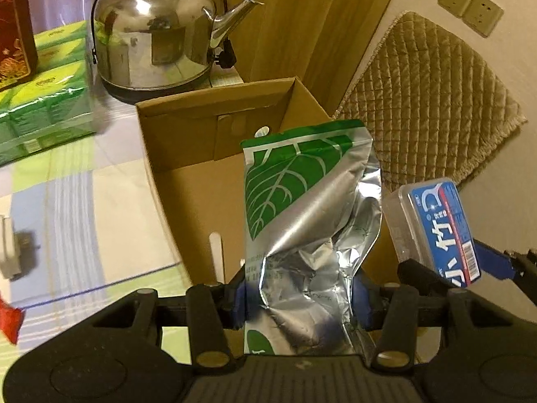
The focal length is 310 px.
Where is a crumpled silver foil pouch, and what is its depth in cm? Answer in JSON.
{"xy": [309, 215], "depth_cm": 12.5}
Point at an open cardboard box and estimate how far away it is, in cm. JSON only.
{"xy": [177, 149], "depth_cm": 37.5}
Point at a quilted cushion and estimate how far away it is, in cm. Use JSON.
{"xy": [429, 99], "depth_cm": 67.9}
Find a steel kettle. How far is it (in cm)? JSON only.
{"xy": [161, 29], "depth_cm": 38.6}
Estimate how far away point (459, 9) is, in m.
0.577
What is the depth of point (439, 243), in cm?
18.3
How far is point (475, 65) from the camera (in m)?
0.562
